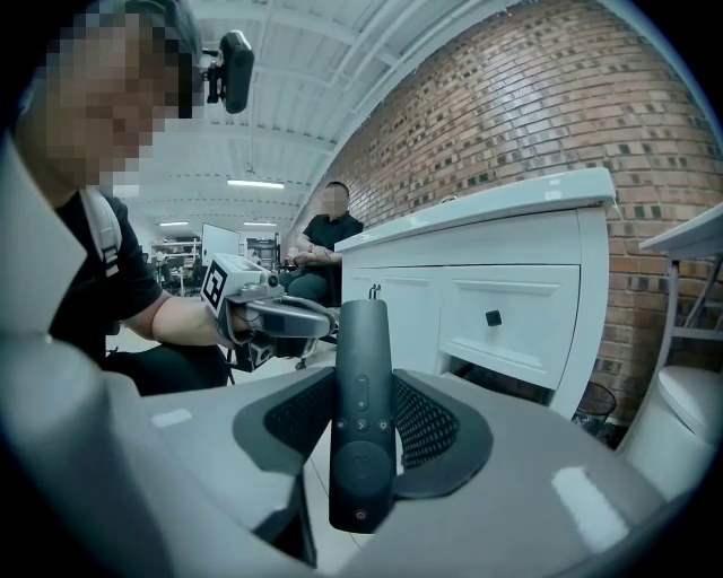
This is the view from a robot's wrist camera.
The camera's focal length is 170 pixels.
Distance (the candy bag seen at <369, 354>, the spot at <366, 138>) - Not in frame.
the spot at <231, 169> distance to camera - 2.84 m.
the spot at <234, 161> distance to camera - 2.61 m.
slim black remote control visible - Yes.
